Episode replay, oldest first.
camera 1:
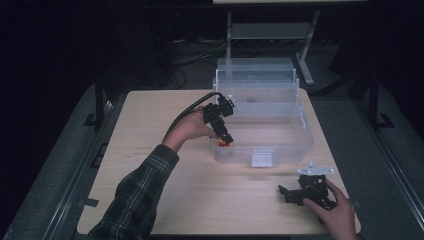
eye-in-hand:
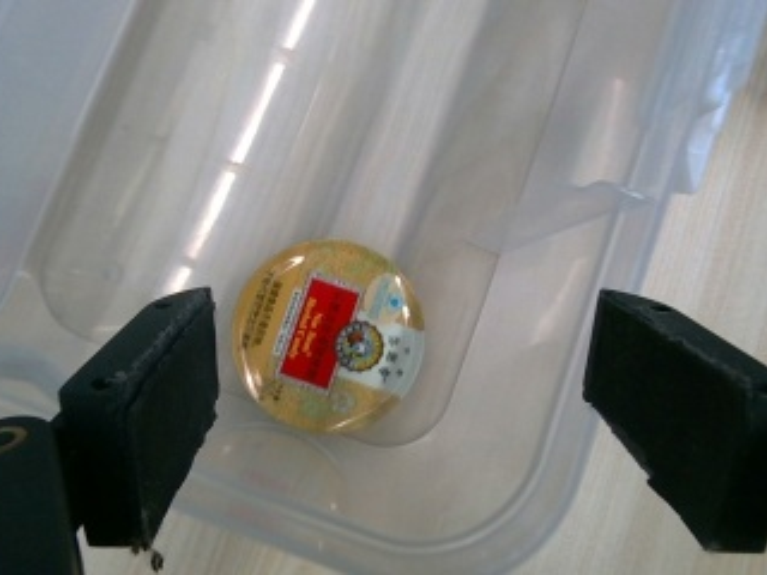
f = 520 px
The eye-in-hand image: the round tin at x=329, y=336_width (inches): 2.7
